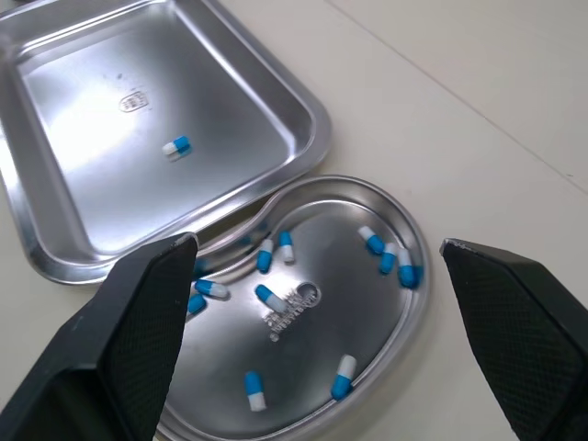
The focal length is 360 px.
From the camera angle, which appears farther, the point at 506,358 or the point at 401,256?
the point at 401,256

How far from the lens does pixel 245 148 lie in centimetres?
26.8

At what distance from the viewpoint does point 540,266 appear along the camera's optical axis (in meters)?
0.074

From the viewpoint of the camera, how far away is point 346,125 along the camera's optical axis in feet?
0.899

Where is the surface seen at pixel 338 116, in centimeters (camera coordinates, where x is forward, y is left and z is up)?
(27.9, -3.5, 8.3)

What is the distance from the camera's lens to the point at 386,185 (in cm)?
24.8

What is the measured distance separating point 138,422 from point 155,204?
203mm

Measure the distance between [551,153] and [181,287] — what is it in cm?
28.0

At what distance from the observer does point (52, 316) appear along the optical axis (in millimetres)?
217

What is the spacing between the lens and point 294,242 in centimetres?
23.0

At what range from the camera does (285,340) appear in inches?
7.96

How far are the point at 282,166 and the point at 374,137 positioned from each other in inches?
3.21

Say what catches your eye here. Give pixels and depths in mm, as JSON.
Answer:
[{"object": "capsule", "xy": [175, 148], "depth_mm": 266}]

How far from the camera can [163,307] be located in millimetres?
76

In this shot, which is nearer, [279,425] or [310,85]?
[279,425]

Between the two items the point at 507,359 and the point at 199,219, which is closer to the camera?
the point at 507,359

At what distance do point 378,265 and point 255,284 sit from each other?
0.076 meters

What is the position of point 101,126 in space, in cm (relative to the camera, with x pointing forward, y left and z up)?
(28.4, 15.4, 7.8)
